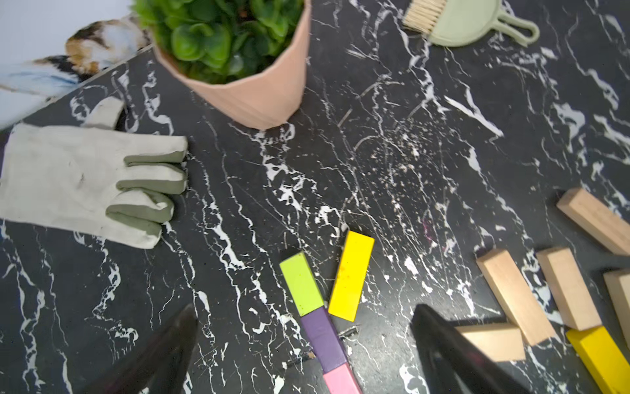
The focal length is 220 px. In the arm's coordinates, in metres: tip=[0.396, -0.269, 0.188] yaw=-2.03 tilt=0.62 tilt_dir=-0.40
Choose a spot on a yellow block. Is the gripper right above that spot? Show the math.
Yellow block: pixel (359, 244)
Spot straight below the gripper: (315, 260)
Offset right in the picture ≈ 0.052 m
Offset up in the picture ≈ 0.020 m
Picture right, in the arm's axes = (cos(yaw), sin(yaw)) = (cos(-2.03), sin(-2.03)) = (-0.443, -0.896)
Picture up, in the arm's axes = (-sin(yaw), cos(yaw)) = (0.896, -0.443)
Move = offset right × picture right + offset up × picture up = 0.052 × (-0.443, -0.896) + 0.020 × (0.896, -0.443) = (-0.005, -0.055) m
Target = tip + move = (0.396, -0.269) + (-0.005, -0.055) = (0.391, -0.324) m
Distance to move = √((-0.005)² + (-0.055)²) = 0.055 m
Lined up (within 0.02 m)? 0.055 ≥ 0.02, so no
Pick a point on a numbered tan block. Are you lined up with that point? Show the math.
Numbered tan block: pixel (497, 266)
Spot straight below the gripper: (315, 260)
Offset right in the picture ≈ 0.200 m
Offset up in the picture ≈ -0.003 m
Picture right, in the arm's axes = (cos(yaw), sin(yaw)) = (cos(-2.03), sin(-2.03)) = (-0.443, -0.896)
Picture up, in the arm's axes = (-sin(yaw), cos(yaw)) = (0.896, -0.443)
Move = offset right × picture right + offset up × picture up = 0.200 × (-0.443, -0.896) + (-0.003) × (0.896, -0.443) = (-0.091, -0.178) m
Target = tip + move = (0.396, -0.269) + (-0.091, -0.178) = (0.305, -0.447) m
Distance to move = √((-0.091)² + (-0.178)²) = 0.200 m
Lined up (within 0.02 m)? 0.200 ≥ 0.02, so no
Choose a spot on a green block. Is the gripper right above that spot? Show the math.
Green block: pixel (296, 270)
Spot straight below the gripper: (315, 260)
Offset right in the picture ≈ -0.022 m
Offset up in the picture ≈ -0.008 m
Picture right, in the arm's axes = (cos(yaw), sin(yaw)) = (cos(-2.03), sin(-2.03)) = (-0.443, -0.896)
Picture up, in the arm's axes = (-sin(yaw), cos(yaw)) = (0.896, -0.443)
Move = offset right × picture right + offset up × picture up = -0.022 × (-0.443, -0.896) + (-0.008) × (0.896, -0.443) = (0.003, 0.023) m
Target = tip + move = (0.396, -0.269) + (0.003, 0.023) = (0.399, -0.246) m
Distance to move = √(0.003² + 0.023²) = 0.023 m
Lined up (within 0.02 m)? 0.023 ≥ 0.02, so no
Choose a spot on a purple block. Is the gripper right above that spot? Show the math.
Purple block: pixel (318, 326)
Spot straight below the gripper: (315, 260)
Offset right in the picture ≈ 0.003 m
Offset up in the picture ≈ -0.064 m
Picture right, in the arm's axes = (cos(yaw), sin(yaw)) = (cos(-2.03), sin(-2.03)) = (-0.443, -0.896)
Picture up, in the arm's axes = (-sin(yaw), cos(yaw)) = (0.896, -0.443)
Move = offset right × picture right + offset up × picture up = 0.003 × (-0.443, -0.896) + (-0.064) × (0.896, -0.443) = (-0.059, 0.026) m
Target = tip + move = (0.396, -0.269) + (-0.059, 0.026) = (0.337, -0.243) m
Distance to move = √((-0.059)² + 0.026²) = 0.064 m
Lined up (within 0.02 m)? 0.064 ≥ 0.02, so no
